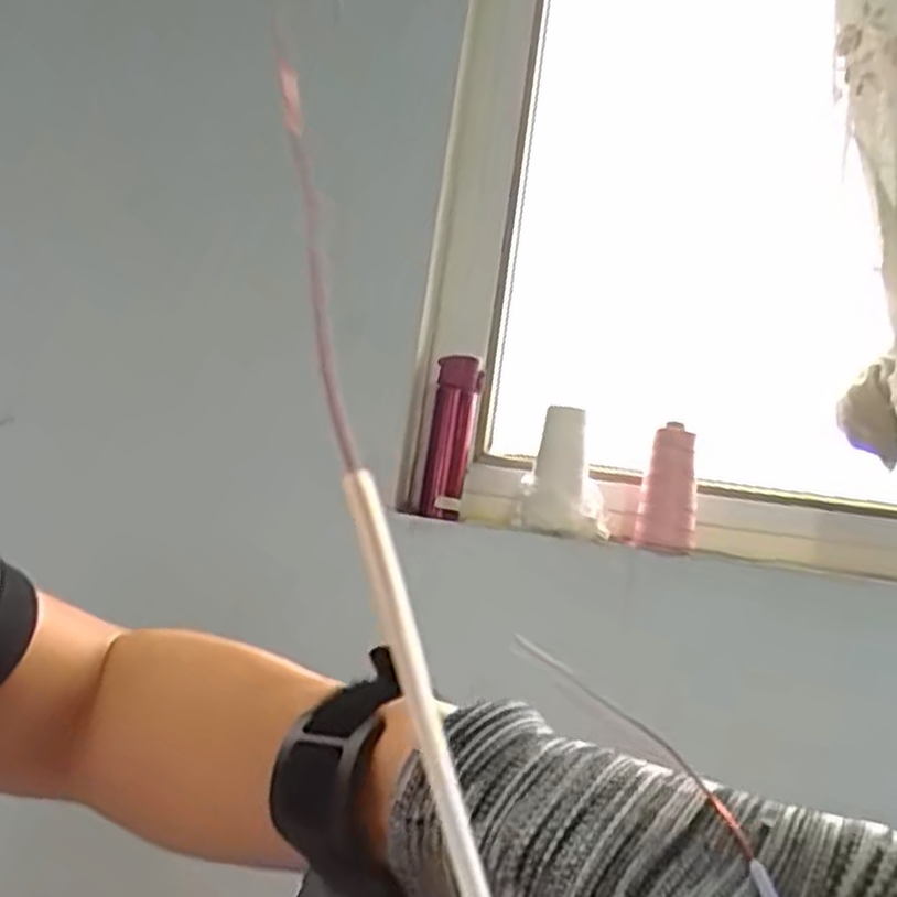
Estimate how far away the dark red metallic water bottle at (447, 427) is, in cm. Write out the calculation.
Edges: (463, 355), (440, 518)
Actual size: about 21.4 cm
Apparent size = sqrt((463 - 440)^2 + (518 - 355)^2) = 165 px
Focal length: about 870 px
Depth = focal length * actual size / apparent size = 870 * 21.4 / 165 = 112.8 cm
